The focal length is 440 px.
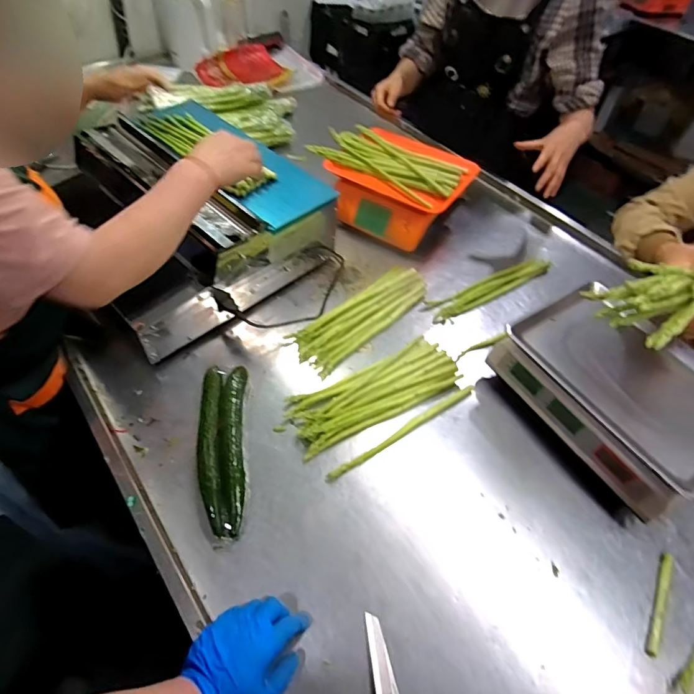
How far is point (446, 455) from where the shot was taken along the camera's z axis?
707 mm

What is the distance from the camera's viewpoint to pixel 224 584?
22.71 inches

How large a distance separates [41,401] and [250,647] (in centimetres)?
49.6

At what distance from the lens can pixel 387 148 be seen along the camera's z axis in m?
1.028

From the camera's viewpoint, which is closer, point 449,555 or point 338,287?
point 449,555

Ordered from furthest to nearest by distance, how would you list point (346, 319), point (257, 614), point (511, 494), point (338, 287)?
point (338, 287) → point (346, 319) → point (511, 494) → point (257, 614)

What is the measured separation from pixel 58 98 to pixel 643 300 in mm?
1480

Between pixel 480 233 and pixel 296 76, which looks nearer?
pixel 480 233

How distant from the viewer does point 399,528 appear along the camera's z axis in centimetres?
63.5

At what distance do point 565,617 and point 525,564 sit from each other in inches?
2.92

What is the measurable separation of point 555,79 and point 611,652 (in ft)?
3.808

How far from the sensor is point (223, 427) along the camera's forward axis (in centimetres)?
67.0

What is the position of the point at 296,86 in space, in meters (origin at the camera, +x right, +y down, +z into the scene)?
(-0.174, -0.897, 1.498)

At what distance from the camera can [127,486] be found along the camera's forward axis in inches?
24.28

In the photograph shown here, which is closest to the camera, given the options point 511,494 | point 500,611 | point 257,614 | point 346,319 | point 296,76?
point 257,614

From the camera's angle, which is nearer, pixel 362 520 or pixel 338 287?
pixel 362 520

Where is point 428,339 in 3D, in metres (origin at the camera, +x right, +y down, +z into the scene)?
(0.161, -0.015, 0.862)

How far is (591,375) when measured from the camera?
2.310 ft

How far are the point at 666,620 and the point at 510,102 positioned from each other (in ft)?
3.779

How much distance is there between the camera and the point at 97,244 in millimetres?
517

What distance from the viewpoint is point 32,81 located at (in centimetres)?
111.4

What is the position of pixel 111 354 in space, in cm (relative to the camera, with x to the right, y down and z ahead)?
(-43.9, 1.3, 81.0)

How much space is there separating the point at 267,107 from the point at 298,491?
3.517 feet
